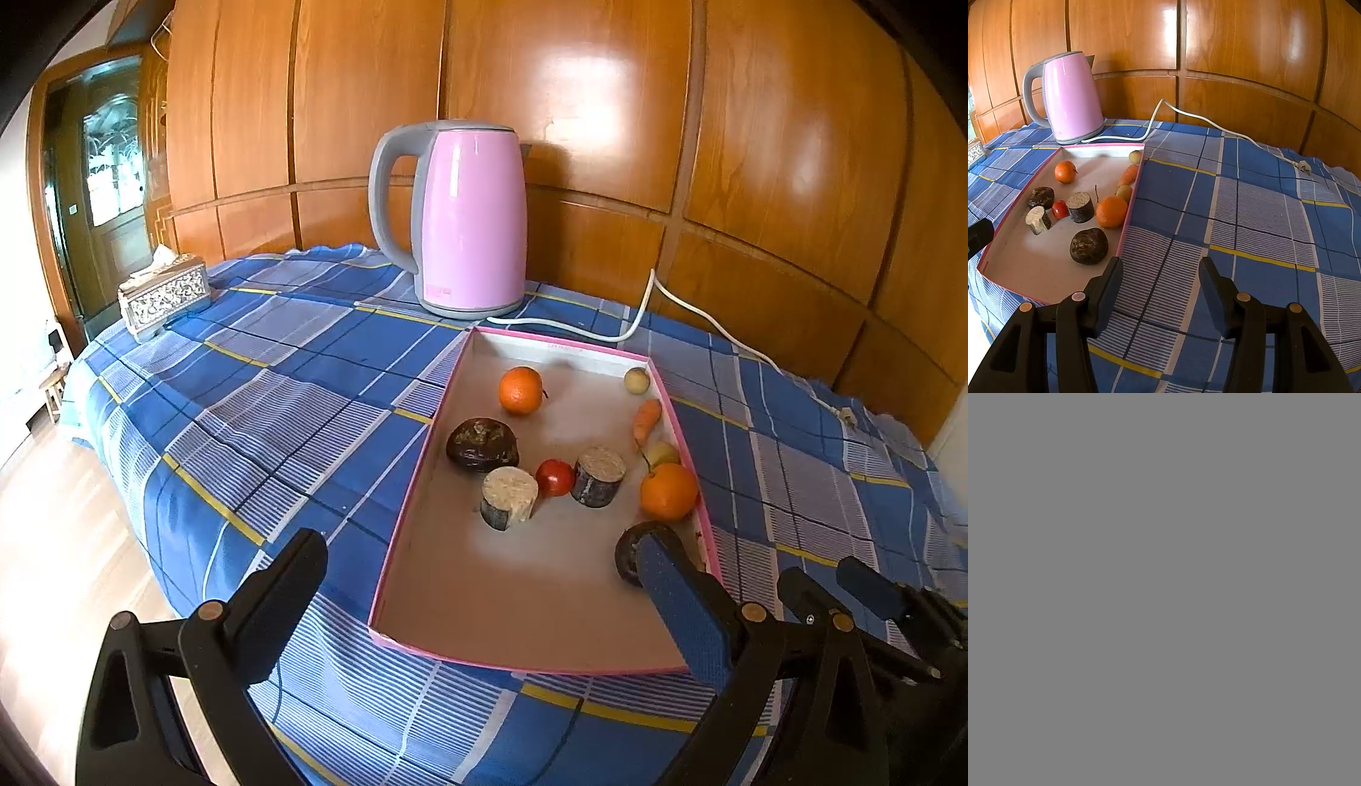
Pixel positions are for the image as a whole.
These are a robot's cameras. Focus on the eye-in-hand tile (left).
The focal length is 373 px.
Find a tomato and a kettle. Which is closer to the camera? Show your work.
Tomato: pixel (554, 476), depth ≈ 23.2 cm
Kettle: pixel (469, 220), depth ≈ 36.9 cm
Comparison: 23.2 < 36.9
Closer to the camera: tomato
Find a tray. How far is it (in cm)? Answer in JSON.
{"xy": [418, 514], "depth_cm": 22.5}
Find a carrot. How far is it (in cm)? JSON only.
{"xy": [647, 418], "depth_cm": 29.4}
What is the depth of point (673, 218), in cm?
43.4
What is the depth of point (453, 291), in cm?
42.1
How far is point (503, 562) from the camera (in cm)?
20.6
